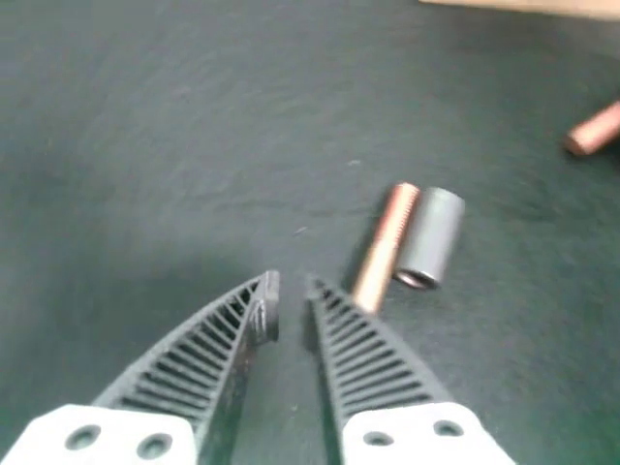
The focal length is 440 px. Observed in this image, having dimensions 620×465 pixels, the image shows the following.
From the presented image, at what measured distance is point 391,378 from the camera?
8.7 cm

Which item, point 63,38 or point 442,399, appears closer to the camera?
point 442,399

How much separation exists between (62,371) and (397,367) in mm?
125

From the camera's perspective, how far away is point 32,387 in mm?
152

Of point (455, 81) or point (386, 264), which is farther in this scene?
point (455, 81)

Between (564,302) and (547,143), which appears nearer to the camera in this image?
(564,302)

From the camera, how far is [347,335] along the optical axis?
0.330ft

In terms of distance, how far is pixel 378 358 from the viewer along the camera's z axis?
0.304ft

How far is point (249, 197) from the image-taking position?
180 millimetres

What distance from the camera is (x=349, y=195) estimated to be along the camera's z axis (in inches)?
7.05

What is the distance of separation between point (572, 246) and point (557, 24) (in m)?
0.12

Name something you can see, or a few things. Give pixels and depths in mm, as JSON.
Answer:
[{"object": "sleeve", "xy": [428, 237], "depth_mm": 157}, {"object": "loose bolt", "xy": [383, 247], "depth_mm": 159}]

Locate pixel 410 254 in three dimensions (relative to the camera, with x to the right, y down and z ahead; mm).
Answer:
(36, 7, 157)

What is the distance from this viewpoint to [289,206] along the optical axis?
17.8 cm

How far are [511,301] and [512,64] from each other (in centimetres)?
11.2

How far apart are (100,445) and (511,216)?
0.16 m

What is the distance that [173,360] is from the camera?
0.09 metres

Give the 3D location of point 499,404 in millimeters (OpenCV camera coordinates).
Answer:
(64, 57, 148)
